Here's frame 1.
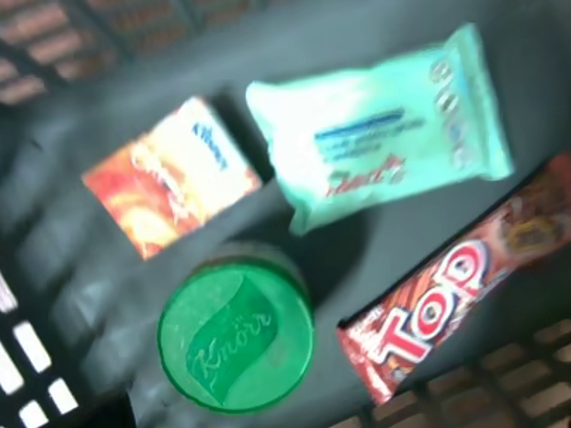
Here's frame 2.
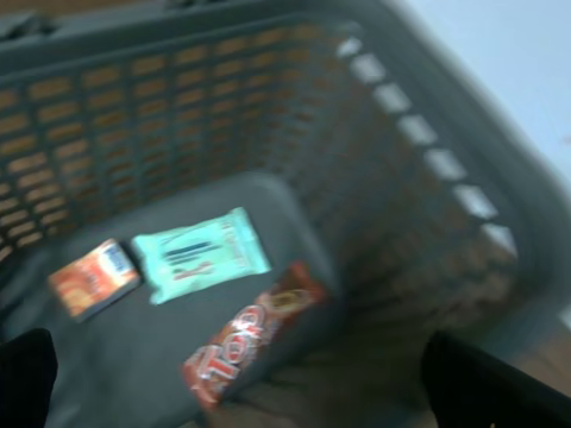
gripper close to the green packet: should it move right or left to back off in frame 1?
left

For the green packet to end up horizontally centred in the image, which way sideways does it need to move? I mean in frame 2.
right

